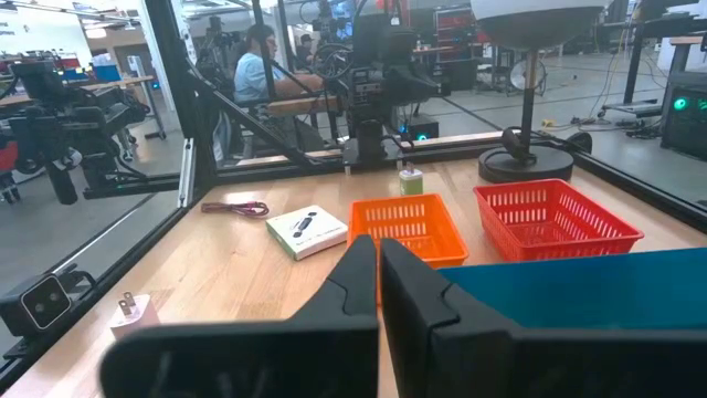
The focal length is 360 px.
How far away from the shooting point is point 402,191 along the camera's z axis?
0.607 metres

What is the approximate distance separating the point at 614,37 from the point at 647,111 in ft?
4.533

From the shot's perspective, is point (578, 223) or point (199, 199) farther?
point (199, 199)

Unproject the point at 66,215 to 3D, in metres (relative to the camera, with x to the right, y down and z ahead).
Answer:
(-2.492, 0.150, 3.106)

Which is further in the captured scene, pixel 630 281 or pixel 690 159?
pixel 690 159

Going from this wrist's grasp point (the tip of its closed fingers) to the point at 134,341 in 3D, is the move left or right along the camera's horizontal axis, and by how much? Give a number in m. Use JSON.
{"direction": "left", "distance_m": 0.032}

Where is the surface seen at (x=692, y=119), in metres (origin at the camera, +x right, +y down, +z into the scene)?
(2.692, -0.617, 2.836)

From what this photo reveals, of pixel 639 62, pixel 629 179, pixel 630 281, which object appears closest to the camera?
pixel 630 281

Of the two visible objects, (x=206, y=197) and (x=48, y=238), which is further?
(x=48, y=238)

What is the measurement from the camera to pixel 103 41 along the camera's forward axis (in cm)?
371.2

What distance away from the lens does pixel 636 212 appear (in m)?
0.467

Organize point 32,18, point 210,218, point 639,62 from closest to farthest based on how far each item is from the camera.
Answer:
point 210,218
point 32,18
point 639,62

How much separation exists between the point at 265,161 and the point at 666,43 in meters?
4.537

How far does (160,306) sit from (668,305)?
484 millimetres

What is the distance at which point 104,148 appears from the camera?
0.773 meters

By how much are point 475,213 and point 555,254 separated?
191 mm

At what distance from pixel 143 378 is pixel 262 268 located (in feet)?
1.412

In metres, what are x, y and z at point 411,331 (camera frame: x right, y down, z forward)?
(0.012, 0.027, 0.073)

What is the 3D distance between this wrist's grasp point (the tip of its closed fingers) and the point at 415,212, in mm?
358

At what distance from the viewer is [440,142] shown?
851 millimetres

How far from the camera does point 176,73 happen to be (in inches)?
26.97

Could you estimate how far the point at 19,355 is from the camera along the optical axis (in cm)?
34.5

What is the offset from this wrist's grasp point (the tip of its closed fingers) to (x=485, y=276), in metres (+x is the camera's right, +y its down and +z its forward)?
(0.096, 0.045, 0.180)

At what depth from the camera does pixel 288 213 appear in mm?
554

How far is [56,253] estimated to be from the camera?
2.424 m

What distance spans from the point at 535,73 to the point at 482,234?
0.296 metres

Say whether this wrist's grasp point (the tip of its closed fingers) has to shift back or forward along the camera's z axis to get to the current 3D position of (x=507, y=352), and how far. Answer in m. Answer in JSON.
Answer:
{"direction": "back", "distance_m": 0.070}
